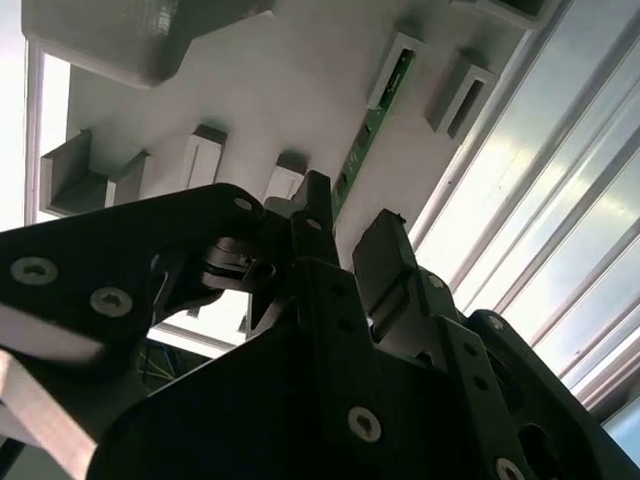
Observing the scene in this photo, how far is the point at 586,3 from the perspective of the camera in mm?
200

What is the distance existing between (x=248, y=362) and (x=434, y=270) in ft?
0.757

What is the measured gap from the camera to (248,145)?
0.239 meters

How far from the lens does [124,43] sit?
3.39 inches

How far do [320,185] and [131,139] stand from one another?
147mm

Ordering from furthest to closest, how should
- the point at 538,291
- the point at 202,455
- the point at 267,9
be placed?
the point at 538,291, the point at 267,9, the point at 202,455

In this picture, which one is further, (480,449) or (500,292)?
(500,292)

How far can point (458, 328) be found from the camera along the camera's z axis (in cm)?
10.1

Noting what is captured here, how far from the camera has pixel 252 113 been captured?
0.229m

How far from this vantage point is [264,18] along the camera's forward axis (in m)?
0.204

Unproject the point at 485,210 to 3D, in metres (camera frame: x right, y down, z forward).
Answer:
(0.100, -0.018, 0.262)

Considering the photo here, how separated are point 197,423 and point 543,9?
0.612 ft

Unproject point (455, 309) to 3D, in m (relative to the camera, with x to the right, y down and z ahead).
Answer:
(0.037, 0.019, 0.118)

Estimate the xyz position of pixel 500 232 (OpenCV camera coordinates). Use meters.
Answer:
(0.113, -0.005, 0.270)

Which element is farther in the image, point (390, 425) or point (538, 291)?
point (538, 291)

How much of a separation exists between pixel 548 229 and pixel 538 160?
0.158 feet

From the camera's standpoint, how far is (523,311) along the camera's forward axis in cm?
30.2

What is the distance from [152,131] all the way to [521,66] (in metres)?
0.198

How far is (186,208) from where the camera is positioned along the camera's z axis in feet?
0.330

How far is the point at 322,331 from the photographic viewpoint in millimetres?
79

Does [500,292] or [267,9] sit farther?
[500,292]

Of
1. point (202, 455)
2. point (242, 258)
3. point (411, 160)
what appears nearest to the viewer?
point (202, 455)

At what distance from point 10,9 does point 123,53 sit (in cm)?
19.0
